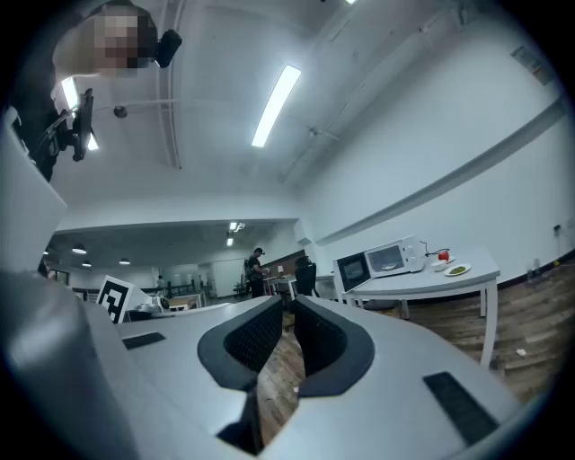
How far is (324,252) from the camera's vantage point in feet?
10.046

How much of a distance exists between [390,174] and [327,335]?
7.251 ft

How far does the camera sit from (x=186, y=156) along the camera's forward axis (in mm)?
2091

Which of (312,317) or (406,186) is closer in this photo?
(312,317)

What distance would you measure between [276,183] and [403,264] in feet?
10.277

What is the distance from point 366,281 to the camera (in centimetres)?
96.9

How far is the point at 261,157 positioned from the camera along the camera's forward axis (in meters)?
2.599

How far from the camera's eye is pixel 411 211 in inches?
57.36

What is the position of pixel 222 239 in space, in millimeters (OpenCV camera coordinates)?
(-2427, 351, 4705)

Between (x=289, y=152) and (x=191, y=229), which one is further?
(x=191, y=229)

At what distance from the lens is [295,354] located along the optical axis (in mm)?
1241

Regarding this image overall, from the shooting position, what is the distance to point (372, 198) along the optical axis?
1.863m

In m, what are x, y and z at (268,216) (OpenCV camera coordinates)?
(-0.445, -0.284, 2.952)

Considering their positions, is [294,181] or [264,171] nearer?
[264,171]

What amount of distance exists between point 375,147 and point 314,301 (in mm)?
2434

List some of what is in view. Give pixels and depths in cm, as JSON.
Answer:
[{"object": "microwave", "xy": [382, 259], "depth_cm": 95.3}]

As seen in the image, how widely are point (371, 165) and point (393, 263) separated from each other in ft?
5.308

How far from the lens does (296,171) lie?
3132 millimetres
